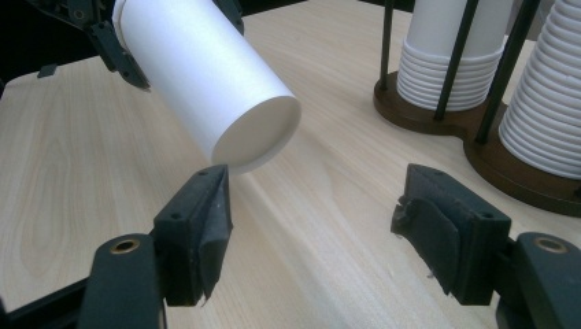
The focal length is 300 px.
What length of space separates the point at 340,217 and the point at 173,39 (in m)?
0.136

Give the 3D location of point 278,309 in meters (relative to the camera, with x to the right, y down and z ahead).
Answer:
(-0.006, 0.073, 0.150)

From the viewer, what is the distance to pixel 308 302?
0.497 feet

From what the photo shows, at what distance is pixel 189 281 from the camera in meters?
0.068

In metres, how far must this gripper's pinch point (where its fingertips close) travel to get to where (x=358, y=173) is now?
0.113

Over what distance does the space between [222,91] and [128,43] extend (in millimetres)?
68

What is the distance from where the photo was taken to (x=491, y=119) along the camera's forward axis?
199 mm

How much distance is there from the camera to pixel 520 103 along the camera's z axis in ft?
0.619

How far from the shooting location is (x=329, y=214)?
0.193 meters

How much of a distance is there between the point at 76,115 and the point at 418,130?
35.6 centimetres

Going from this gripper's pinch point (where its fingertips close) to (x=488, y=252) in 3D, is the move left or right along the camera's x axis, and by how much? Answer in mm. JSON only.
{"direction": "right", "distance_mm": 37}

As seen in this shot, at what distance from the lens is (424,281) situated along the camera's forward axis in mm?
154

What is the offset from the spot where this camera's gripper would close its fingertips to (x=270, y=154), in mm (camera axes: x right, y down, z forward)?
(-20, -12, 55)

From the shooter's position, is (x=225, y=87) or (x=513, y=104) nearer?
(x=225, y=87)

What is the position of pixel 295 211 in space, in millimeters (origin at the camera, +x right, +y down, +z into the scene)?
(3, 31, 197)

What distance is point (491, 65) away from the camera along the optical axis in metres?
0.221

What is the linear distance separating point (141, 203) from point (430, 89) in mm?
239

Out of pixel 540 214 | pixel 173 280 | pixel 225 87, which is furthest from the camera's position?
pixel 540 214

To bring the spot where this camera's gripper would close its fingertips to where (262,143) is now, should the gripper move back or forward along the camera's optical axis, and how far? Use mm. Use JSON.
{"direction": "forward", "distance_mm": 41}

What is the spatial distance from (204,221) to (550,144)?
0.675ft

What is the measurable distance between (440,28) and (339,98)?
0.111 metres

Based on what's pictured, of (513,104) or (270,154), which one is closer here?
(270,154)

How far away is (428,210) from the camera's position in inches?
3.35

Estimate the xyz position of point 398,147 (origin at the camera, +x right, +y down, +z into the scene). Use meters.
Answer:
(0.085, -0.014, 0.236)

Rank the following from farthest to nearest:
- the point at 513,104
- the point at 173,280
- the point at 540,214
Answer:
the point at 513,104 → the point at 540,214 → the point at 173,280

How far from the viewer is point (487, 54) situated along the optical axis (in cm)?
21.5

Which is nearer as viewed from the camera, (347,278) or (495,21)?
(347,278)
